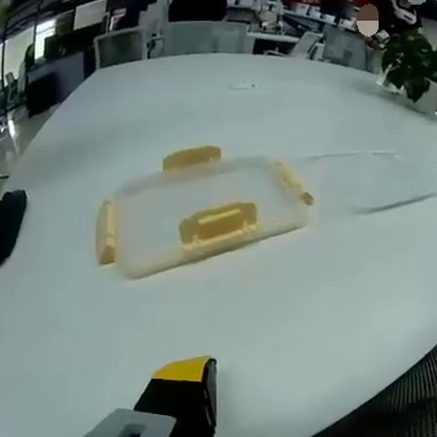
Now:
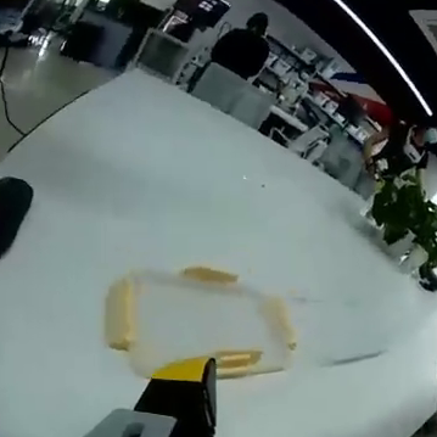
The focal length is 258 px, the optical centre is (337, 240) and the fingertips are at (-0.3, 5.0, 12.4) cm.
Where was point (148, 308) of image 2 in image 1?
[133, 214]
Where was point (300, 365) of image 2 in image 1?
[320, 219]
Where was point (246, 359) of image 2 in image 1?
[237, 216]
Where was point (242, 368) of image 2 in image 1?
[238, 231]
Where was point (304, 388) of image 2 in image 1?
[329, 242]
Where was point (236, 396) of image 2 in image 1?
[240, 265]
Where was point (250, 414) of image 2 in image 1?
[261, 282]
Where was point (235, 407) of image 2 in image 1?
[237, 279]
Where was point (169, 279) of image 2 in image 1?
[152, 181]
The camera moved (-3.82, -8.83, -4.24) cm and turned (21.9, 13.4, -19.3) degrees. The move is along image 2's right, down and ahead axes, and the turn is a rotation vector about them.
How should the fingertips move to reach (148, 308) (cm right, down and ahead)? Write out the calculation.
In image 1: (133, 214)
Lens distortion: large, but it mostly cancels out here
Without the rotation = (133, 214) rotated by (-21.9, -13.4, 19.3) degrees = (27, 224)
Parallax in x = 27 − 148 = -121 px
Pixels from centre = 27 − 337 = -310 px
Depth = (focal length × move right − pixels from centre × move ahead) ÷ parallax = (258 × (-3.82) − (-310) × (-4.24)) ÷ (-121) = (-985.56 − 1314.4) ÷ (-121) = -2299.96 ÷ (-121) = 19.0 cm
Right of the camera ≈ -17.9 cm
Down from the camera ≈ 6.5 cm
From the fingertips = (right, down, depth) − fingertips = (-17.9, 6.5, 19.0) − (-0.3, 5.0, 12.4) = (-17.6, 1.5, 6.6) cm
Between the fingers? no
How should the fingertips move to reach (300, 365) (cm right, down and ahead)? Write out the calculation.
In image 1: (320, 219)
Lens distortion: too large to triangulate
Depth by eye ≈ 27.0 cm
Right of the camera ≈ -4.3 cm
Down from the camera ≈ 14.5 cm
From the fingertips = (right, down, depth) − fingertips = (-4.3, 14.5, 27.0) − (-0.3, 5.0, 12.4) = (-4.0, 9.5, 14.6) cm
Between the fingers? no
